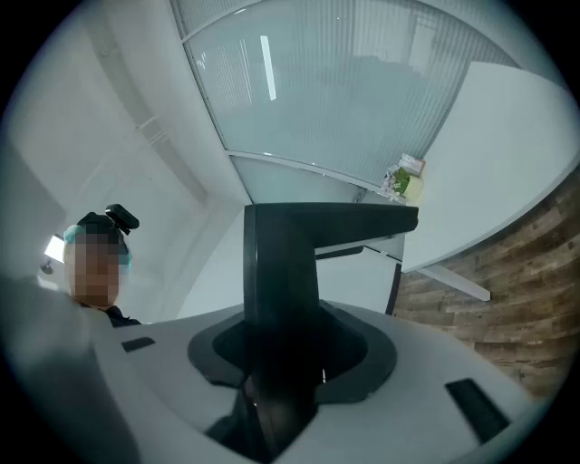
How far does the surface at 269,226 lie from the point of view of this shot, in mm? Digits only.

93

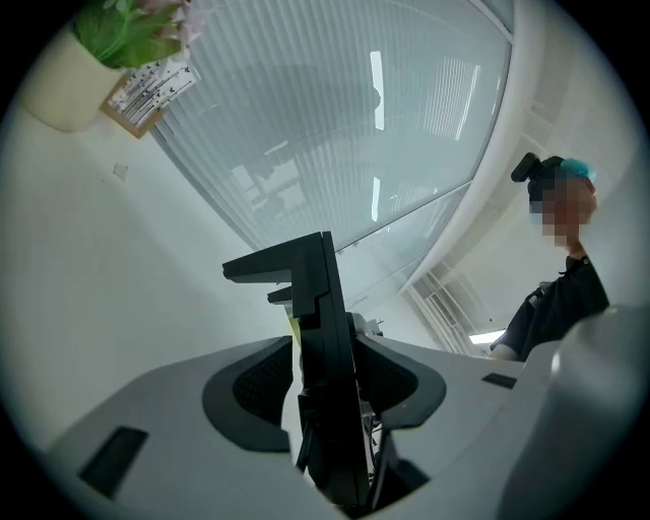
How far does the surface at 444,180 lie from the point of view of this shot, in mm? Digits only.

728

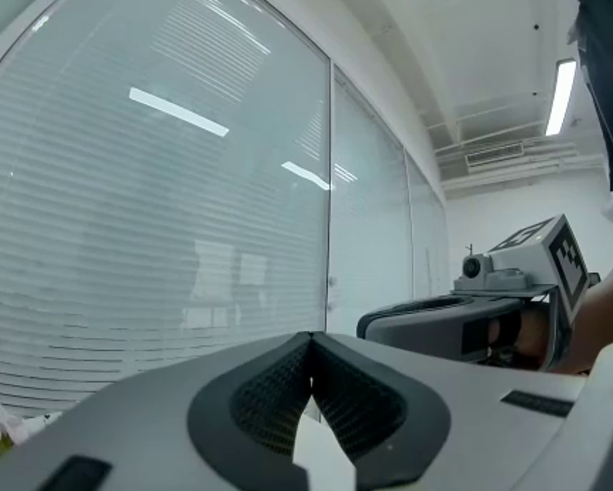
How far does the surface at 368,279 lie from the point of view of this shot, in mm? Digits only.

1018

